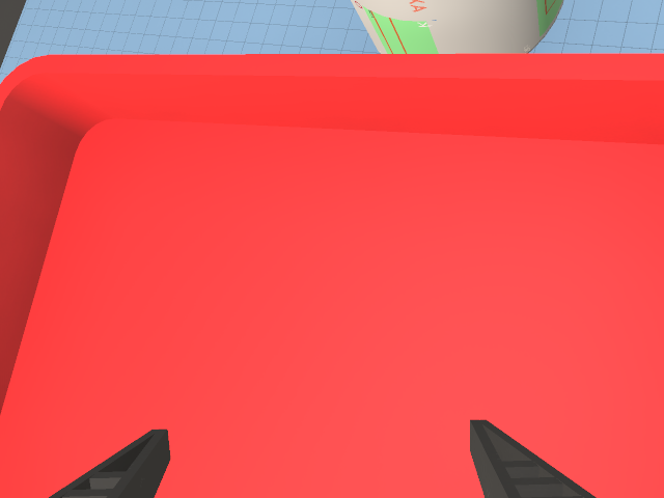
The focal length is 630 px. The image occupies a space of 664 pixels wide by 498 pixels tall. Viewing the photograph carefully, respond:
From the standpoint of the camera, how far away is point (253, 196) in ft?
0.72

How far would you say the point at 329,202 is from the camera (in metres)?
0.21

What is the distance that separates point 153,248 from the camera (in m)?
0.23

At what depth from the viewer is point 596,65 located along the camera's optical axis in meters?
0.15

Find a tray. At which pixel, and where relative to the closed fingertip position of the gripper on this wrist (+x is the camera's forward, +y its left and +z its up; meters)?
(332, 269), offset (0.051, -0.003, 0.040)

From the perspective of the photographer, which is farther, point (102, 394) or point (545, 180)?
point (102, 394)

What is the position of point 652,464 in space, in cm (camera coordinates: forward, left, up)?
(15.9, -8.1, -5.5)

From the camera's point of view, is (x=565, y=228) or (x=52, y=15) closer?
(x=565, y=228)

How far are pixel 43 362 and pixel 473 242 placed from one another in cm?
16.5

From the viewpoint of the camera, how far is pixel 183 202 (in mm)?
230

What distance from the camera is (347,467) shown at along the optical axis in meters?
0.19

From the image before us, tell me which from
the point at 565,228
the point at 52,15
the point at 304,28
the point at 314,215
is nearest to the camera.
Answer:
the point at 565,228

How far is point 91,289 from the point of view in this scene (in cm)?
23.5

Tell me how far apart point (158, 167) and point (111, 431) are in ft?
0.32

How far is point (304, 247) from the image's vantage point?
208mm

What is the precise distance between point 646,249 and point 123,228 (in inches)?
7.00

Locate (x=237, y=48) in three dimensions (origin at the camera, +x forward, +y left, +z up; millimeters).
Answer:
(242, 37, 78)

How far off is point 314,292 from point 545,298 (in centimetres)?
7.1
